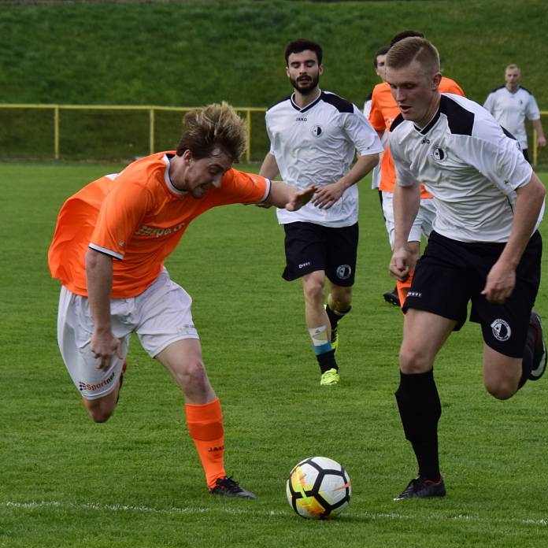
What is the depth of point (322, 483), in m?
10.312
